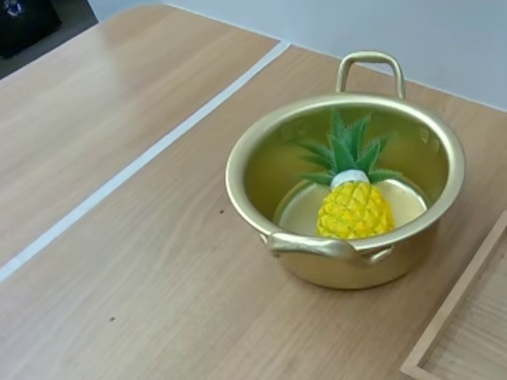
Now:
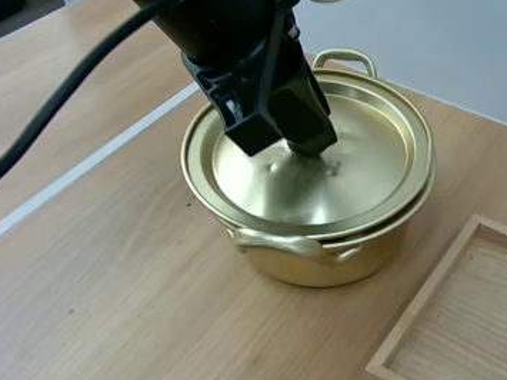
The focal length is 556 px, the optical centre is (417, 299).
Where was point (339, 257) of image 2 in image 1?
[371, 259]
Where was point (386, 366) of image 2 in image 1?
[420, 366]
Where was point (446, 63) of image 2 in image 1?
[471, 61]
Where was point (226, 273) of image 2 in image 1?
[260, 278]
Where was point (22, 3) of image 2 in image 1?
[57, 23]
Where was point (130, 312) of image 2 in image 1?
[169, 318]
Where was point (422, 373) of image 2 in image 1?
[456, 372]
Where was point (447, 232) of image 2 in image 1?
[478, 230]
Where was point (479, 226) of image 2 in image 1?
out of view
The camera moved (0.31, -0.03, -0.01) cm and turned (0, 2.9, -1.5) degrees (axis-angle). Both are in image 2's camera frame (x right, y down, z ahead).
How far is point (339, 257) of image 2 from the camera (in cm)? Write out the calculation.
Same point in image 1: (371, 259)
Lens distortion: small
Corrected for the turn = (371, 259) rotated by (0, -2.9, 1.5) degrees = (344, 257)
Shift in x = 344 - 339 = 5 px, too small to triangulate
Estimated depth ~ 35.0 cm
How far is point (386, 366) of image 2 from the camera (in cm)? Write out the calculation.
Same point in image 1: (420, 366)
Lens distortion: small
Corrected for the turn = (420, 366) rotated by (0, -2.9, 1.5) degrees = (390, 366)
Shift in x = 390 - 386 = 4 px, too small to triangulate
Estimated depth ~ 35.8 cm
